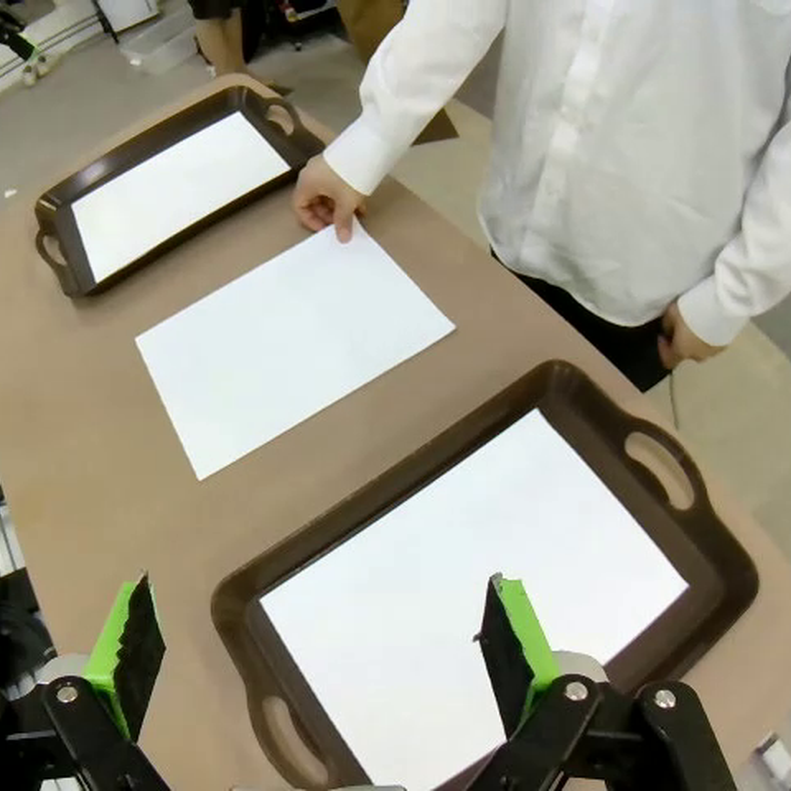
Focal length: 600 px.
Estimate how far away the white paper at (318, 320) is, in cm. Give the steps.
Actual size ≈ 29.3 cm
Edges: (166, 410), (402, 272)
Size in pixels = √((402 − 166)² + (410 − 272)²) = 273 px
Depth = focal length × actual size ÷ size in pixels = 600 × 29.3 ÷ 273 = 64.4 cm
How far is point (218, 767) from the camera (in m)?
0.43
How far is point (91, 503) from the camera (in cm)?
57.5
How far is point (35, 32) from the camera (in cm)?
310.1
